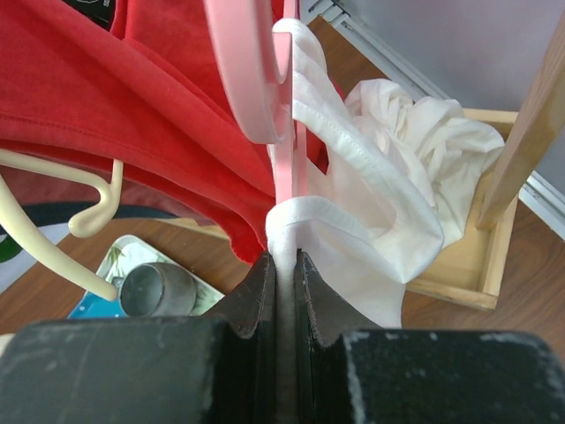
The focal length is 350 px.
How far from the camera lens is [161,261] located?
600 millimetres

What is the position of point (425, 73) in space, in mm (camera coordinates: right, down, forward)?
(217, -228, 547)

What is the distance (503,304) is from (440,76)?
1.100ft

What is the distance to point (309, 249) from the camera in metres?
0.15

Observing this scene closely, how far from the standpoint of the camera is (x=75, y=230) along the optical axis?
0.15 m

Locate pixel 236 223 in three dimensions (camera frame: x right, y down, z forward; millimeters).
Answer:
(-51, 5, 334)

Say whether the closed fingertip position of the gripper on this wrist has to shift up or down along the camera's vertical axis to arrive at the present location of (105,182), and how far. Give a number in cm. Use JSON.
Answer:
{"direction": "up", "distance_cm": 3.5}

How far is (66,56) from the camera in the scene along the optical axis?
0.14 m

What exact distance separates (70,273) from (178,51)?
0.15 metres

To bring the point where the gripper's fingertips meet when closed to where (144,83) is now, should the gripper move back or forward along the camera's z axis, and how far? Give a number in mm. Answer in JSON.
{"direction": "forward", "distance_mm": 22}

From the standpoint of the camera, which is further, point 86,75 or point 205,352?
point 86,75

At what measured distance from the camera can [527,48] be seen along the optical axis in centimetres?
34.9

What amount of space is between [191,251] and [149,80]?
0.45 meters

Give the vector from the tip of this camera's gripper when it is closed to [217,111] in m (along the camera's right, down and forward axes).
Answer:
(-0.044, -0.085, 0.069)

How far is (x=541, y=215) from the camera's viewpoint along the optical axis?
0.43 meters

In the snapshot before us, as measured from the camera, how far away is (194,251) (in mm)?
590

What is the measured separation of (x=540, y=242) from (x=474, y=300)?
125 mm

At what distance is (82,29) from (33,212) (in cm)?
12.8

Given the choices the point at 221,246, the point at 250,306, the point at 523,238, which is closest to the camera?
the point at 250,306

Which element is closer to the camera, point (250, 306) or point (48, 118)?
point (250, 306)

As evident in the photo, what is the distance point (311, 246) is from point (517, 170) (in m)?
0.20

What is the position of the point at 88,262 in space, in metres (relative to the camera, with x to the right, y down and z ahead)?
(-0.392, 0.089, 0.673)

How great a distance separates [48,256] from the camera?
14.1 cm

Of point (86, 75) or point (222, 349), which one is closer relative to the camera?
point (222, 349)

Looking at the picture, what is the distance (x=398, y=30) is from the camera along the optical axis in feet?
1.79

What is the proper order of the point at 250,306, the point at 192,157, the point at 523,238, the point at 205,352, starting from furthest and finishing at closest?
the point at 523,238 > the point at 192,157 > the point at 250,306 > the point at 205,352

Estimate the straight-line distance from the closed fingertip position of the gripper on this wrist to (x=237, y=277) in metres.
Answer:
0.41
